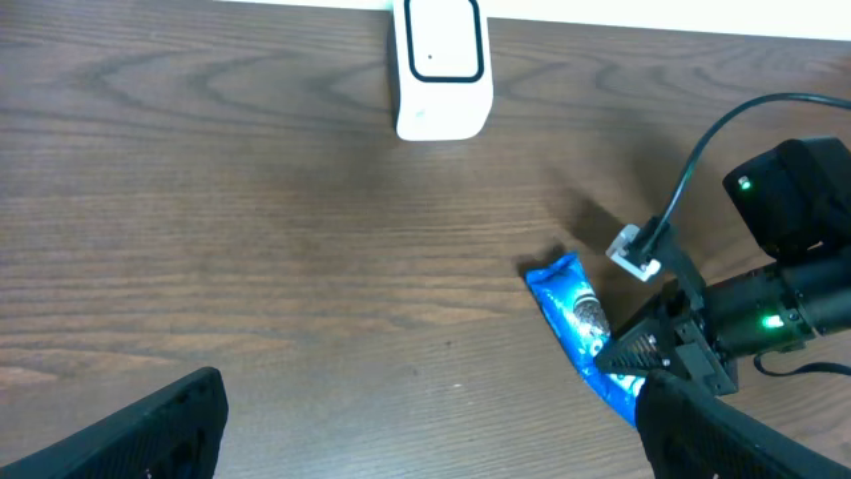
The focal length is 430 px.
TCP to the blue packet located at (560, 286) along tool axis = 259 mm
lateral gap to the blue packet located at (560, 286) = right: 117 mm
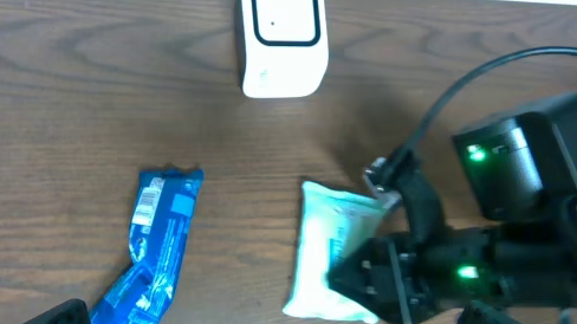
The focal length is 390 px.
TCP to the blue packet located at (128, 313) along tool axis = 158 mm
lateral gap to the blue packet located at (128, 313) = left: 114 mm
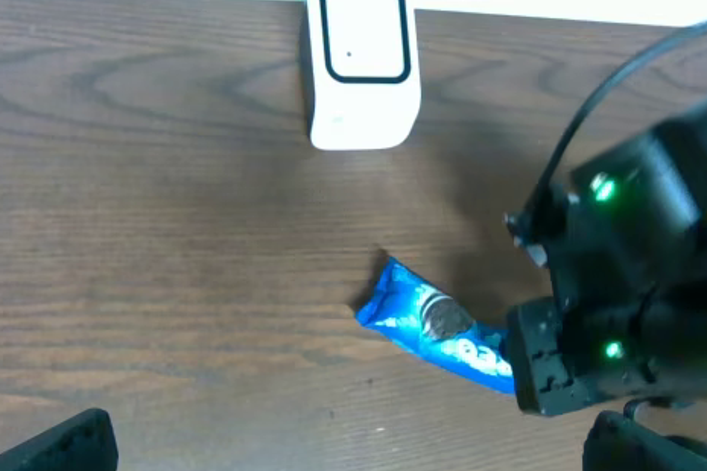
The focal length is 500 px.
TCP to the blue packet located at (409, 310) along tool axis = 239 mm
lateral gap to the blue packet located at (409, 310) = right: 45 mm
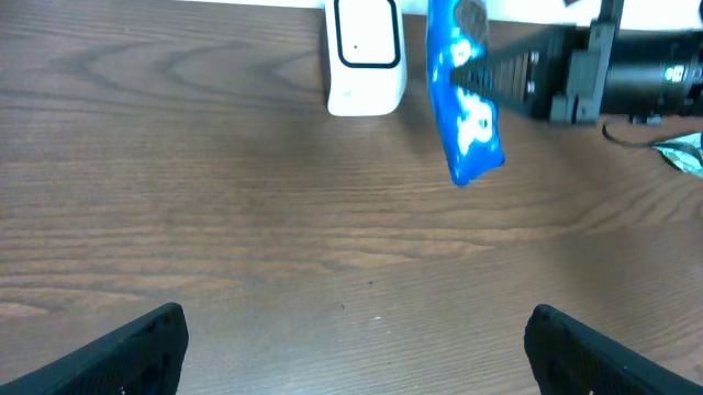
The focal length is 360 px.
TCP to the blue packet located at (465, 111) along tool axis = 224 mm
lateral gap to the blue packet located at (465, 111) = right: 91 mm
